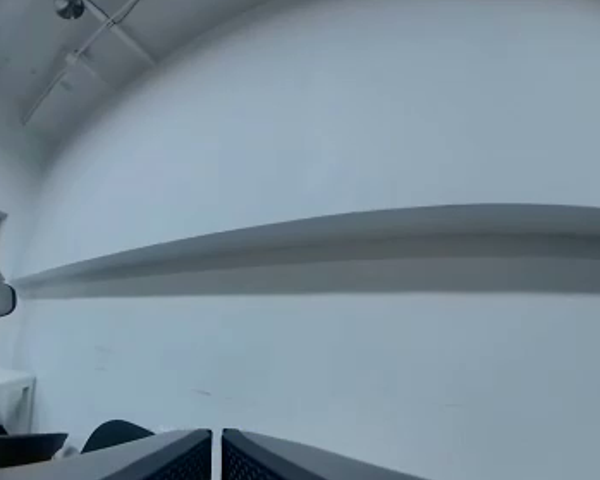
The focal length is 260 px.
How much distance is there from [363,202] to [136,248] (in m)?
0.771

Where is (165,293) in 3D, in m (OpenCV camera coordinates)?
(-0.518, 0.195, 0.905)

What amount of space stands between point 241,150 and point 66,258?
3.567 feet

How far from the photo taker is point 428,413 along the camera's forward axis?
54.5 centimetres

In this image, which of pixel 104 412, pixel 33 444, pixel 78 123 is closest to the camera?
pixel 33 444

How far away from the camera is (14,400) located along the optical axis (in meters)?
0.848

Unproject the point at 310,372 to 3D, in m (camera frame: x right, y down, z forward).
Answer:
(0.042, 0.351, 0.655)

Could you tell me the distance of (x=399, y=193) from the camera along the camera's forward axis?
63.1cm

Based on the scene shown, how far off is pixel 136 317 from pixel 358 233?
2.962 ft

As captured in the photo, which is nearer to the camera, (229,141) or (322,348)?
(322,348)

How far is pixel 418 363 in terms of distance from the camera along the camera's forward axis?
1.983 feet

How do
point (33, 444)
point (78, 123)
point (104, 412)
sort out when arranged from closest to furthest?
point (33, 444) < point (104, 412) < point (78, 123)

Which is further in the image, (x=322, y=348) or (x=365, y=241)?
(x=365, y=241)

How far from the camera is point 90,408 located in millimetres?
759

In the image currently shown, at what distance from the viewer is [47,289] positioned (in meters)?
1.255

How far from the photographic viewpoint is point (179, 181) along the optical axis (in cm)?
90.2

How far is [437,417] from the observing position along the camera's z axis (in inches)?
21.10

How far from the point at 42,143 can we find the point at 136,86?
5.124 ft

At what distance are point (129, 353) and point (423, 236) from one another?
1129 mm

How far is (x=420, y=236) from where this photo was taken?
0.734 m

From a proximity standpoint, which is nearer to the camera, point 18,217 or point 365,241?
point 365,241

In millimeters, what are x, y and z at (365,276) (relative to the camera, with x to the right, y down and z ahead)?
(181, 94, 734)

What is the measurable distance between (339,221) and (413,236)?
223 millimetres
